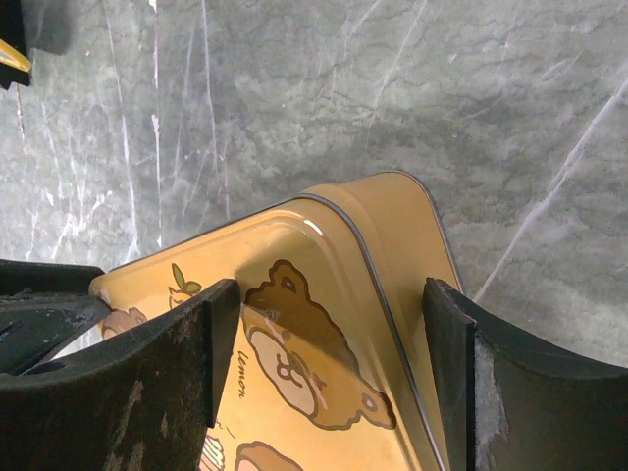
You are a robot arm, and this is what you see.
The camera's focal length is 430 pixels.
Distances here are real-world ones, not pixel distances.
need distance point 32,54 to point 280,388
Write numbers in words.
three hundred seventy-two millimetres
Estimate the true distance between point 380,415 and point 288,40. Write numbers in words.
one hundred sixty-four millimetres
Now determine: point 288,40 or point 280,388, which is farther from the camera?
point 288,40
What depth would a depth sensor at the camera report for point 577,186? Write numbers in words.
one hundred thirty-six millimetres
